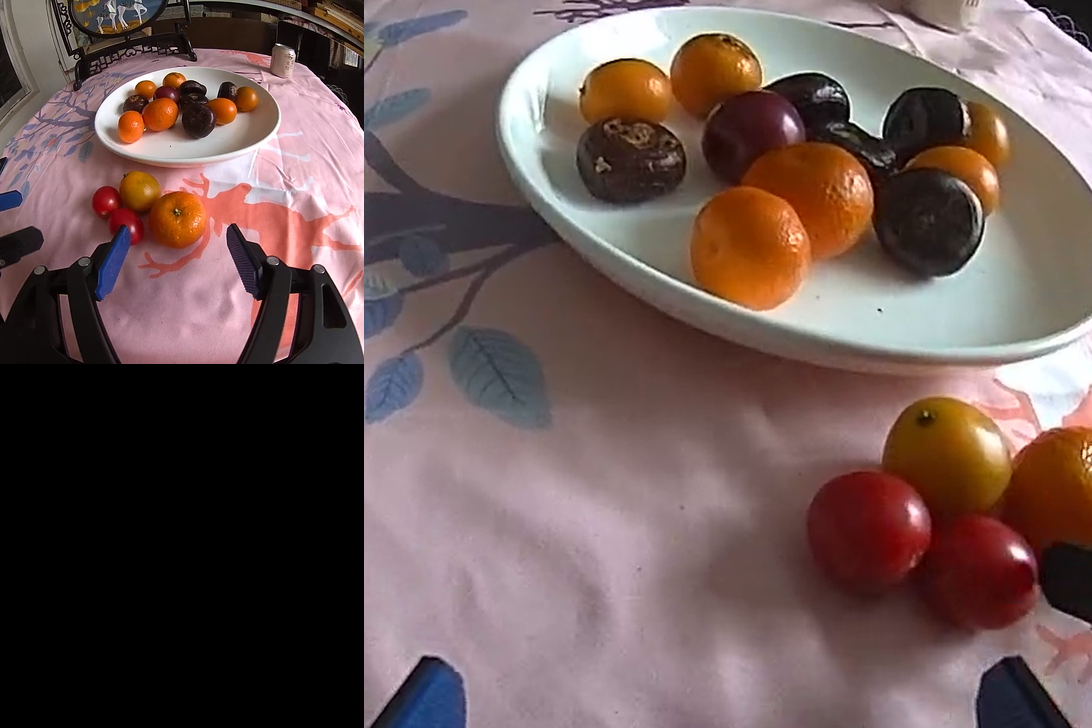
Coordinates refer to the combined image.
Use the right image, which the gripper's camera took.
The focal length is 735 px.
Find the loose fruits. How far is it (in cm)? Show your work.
Location: (958, 484)
Opposite edges: (901, 412), (1000, 499)
Apparent span = √((1000 - 901)² + (499 - 412)²) = 132 px
Actual span ≈ 3.6 cm
Depth = focal length · actual span / apparent span = 735 · 3.6 / 132 = 20.0 cm
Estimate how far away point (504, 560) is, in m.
0.177
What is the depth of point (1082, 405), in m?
0.247
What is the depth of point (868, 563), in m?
0.173
